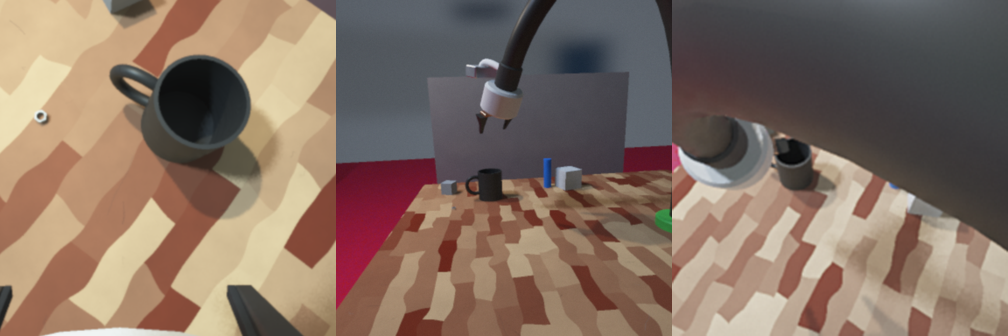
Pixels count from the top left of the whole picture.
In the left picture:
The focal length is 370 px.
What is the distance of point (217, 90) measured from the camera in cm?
29.1

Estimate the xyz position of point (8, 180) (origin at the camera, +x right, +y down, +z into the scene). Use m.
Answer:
(-0.132, 0.010, 0.293)

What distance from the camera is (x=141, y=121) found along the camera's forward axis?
12.43 inches

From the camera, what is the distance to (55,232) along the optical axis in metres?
0.297

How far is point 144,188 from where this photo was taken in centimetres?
31.4

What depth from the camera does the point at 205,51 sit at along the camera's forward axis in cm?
33.8

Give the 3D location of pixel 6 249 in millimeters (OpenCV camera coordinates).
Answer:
(-129, 65, 288)

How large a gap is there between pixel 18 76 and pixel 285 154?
0.810 ft

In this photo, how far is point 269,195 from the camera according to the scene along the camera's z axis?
1.094 feet

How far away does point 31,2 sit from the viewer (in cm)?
31.2

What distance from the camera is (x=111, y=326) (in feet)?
0.979

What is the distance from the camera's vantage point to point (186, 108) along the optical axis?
0.324m

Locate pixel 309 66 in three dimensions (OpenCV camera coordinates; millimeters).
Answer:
(132, -97, 355)
